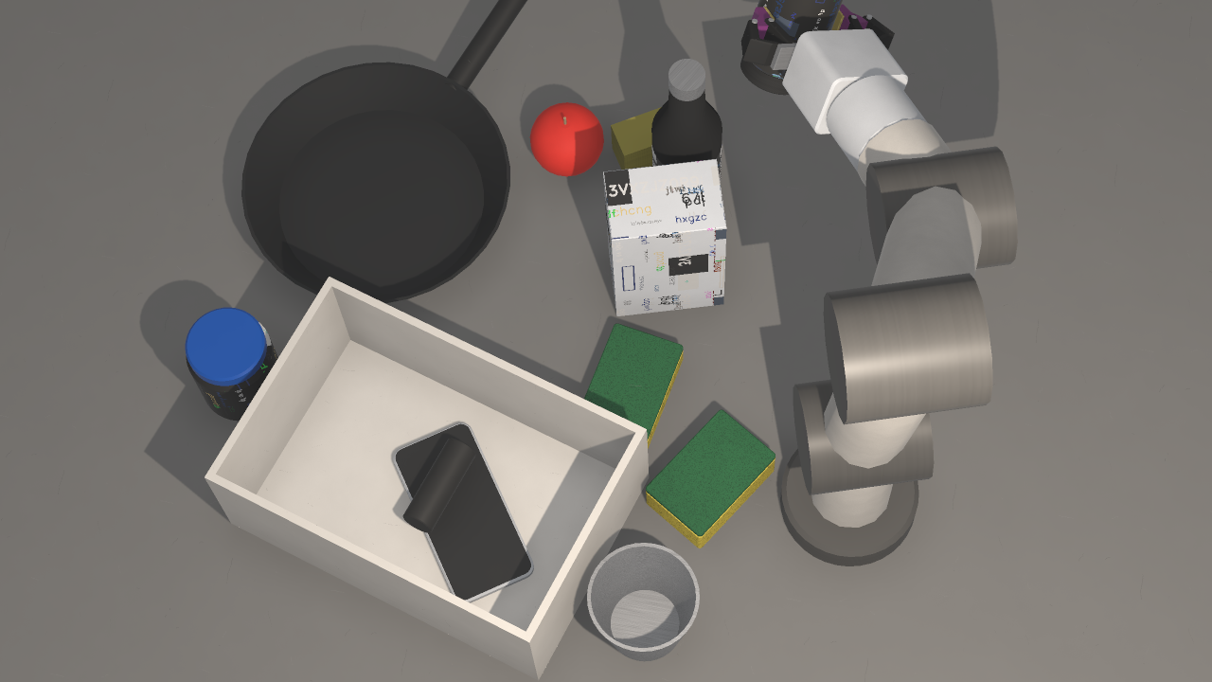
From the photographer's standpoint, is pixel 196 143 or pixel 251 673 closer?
pixel 251 673

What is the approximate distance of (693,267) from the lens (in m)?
1.964

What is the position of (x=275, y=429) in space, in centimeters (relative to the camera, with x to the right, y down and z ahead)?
(-28.1, 7.5, 195.9)

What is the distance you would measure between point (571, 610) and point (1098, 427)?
482 millimetres

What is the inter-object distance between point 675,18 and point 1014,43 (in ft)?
1.033

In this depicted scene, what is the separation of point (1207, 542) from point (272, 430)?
2.609 ft

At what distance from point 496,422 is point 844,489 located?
35.2 centimetres

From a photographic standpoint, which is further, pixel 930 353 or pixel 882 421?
pixel 882 421

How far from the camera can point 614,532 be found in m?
1.944

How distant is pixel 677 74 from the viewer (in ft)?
6.144

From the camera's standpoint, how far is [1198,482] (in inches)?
77.47

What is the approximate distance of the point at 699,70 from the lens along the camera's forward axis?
187.3cm

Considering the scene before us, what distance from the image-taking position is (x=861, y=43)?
1.807 m

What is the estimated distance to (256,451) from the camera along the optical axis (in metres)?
1.938

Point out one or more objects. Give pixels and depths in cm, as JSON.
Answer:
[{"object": "sponge", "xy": [710, 478], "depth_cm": 194.2}, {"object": "cup", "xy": [643, 600], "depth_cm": 194.0}]

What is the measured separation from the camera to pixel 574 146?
2048 millimetres

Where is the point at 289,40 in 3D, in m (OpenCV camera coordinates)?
(-0.297, -0.281, 2.163)

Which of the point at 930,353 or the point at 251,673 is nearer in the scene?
the point at 930,353
